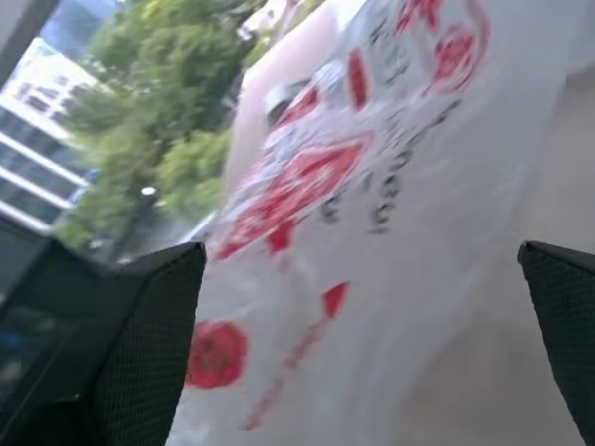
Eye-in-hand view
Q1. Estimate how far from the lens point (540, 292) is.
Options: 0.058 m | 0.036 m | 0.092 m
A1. 0.092 m

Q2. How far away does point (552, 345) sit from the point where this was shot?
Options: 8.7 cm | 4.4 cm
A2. 8.7 cm

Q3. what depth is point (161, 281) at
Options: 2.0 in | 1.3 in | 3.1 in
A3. 3.1 in

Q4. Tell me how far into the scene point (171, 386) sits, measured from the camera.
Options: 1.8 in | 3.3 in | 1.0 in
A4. 3.3 in

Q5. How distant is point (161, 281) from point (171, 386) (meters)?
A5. 0.020 m

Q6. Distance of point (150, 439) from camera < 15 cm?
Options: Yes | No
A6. Yes

